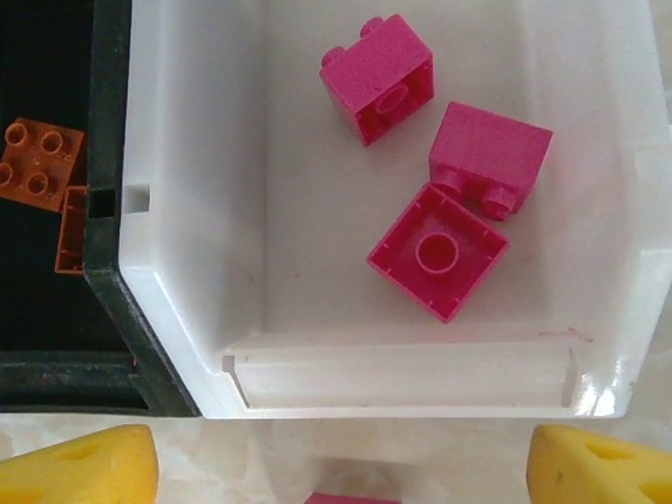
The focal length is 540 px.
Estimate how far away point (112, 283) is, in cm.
12.8
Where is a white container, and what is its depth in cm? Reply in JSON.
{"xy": [259, 208], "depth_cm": 19.5}
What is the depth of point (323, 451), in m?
0.187
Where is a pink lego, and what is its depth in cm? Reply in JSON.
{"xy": [381, 78], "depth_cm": 16.9}
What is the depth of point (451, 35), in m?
0.200
